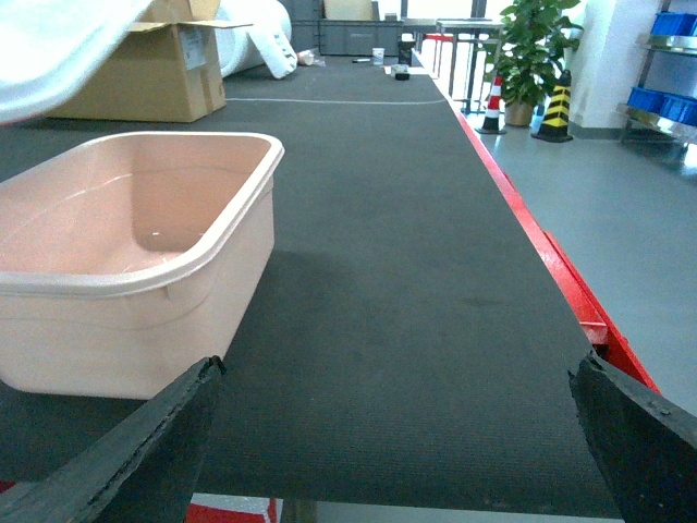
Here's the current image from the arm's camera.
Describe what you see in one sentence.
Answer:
A pale pink plastic tub sits on the left of a long, dark-topped work surface, with a cardboard box behind it and a potted plant and striped cones in the background.
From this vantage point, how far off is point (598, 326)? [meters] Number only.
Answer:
0.464
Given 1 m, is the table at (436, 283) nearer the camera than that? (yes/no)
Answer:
Yes.
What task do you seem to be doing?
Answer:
Unclear; perhaps handling the pink tub.
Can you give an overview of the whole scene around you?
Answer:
You are over a long, dark work surface with red edging, and your two dark gripper fingers show at the lower corners. A pale pink tub is on the left, with an open cardboard box and some white material behind it. Beyond the table there is a grey floor with striped cones, a leafy potted plant and metal shelving holding blue bins.
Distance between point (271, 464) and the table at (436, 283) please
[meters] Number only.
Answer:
0.286
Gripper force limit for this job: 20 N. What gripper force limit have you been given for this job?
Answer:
20 N
